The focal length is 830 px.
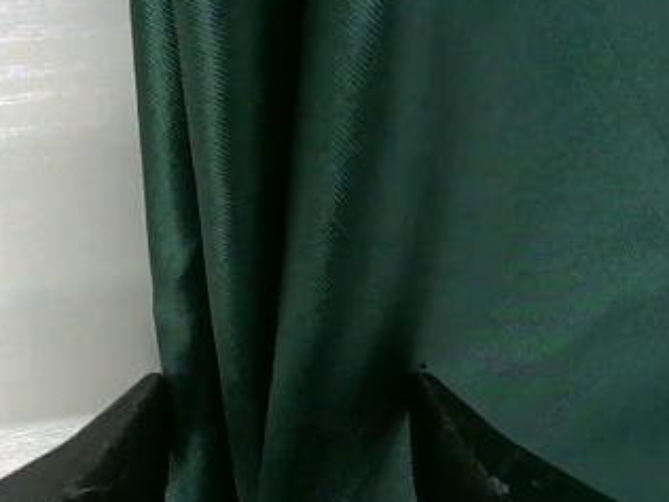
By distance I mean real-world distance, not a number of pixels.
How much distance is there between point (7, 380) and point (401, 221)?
7.3cm

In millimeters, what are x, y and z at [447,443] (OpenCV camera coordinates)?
(16, 27, 115)

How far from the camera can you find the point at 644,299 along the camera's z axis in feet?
0.554

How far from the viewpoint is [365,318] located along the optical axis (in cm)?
13.8

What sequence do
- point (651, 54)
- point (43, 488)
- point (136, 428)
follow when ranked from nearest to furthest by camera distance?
point (43, 488)
point (136, 428)
point (651, 54)

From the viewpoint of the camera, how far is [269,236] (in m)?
0.129

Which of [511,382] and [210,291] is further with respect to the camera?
[511,382]

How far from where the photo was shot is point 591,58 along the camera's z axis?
15.0 cm

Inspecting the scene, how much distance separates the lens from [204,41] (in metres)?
0.116

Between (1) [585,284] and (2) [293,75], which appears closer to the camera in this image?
(2) [293,75]

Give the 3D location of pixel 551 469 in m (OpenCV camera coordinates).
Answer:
(0.027, 0.027, 0.103)

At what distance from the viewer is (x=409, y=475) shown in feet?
0.522

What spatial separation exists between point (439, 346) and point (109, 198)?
2.58 inches

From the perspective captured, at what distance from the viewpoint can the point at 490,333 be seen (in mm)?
159

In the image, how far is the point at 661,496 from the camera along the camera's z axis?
184 mm

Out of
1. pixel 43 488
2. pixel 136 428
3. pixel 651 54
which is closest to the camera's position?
pixel 43 488

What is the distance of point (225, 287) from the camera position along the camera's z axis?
0.126m

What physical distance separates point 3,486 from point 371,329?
66mm

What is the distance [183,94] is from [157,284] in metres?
0.033

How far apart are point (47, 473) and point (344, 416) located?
57 millimetres

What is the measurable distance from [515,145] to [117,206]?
7.0cm

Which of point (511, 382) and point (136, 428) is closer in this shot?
point (136, 428)

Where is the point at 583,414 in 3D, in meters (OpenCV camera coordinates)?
(0.051, 0.033, 0.171)
